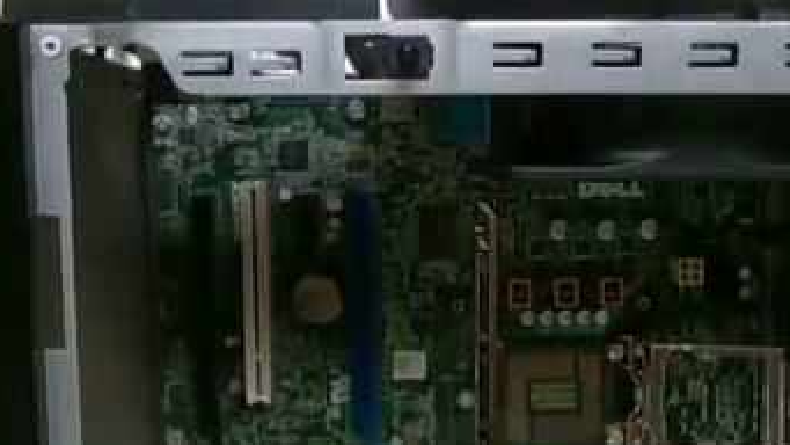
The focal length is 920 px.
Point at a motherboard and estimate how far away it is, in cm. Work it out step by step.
Pixel: (381, 300)
Endpoints: (163, 335), (772, 317)
Span in the image = √((772 − 163)² + (335 − 317)²) = 609 px
Physical span ≈ 24.5 cm
Distance from the camera = focal length × physical span ÷ span in the image = 920 × 24.5 ÷ 609 = 37.0 cm
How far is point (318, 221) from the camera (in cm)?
36.2
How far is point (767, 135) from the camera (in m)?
0.23
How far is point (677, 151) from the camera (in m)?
0.22
